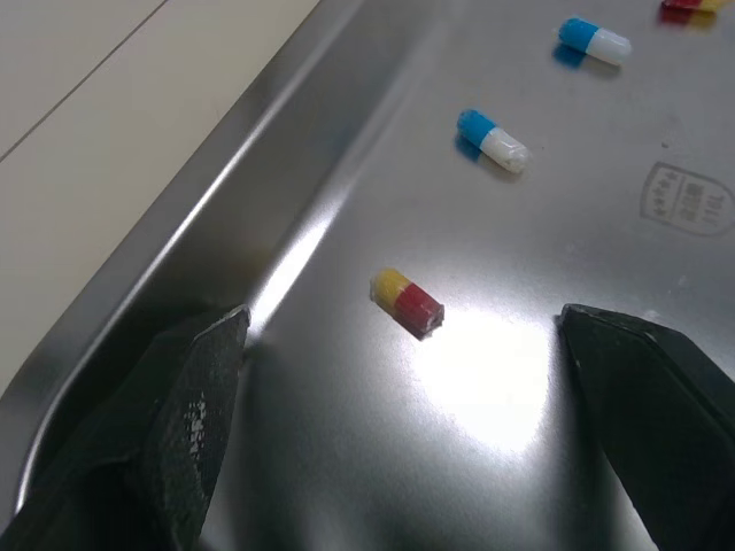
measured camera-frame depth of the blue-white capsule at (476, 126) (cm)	12.3
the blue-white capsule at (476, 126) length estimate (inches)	0.9
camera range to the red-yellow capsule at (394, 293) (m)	0.104
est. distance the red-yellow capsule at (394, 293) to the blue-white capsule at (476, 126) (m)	0.054
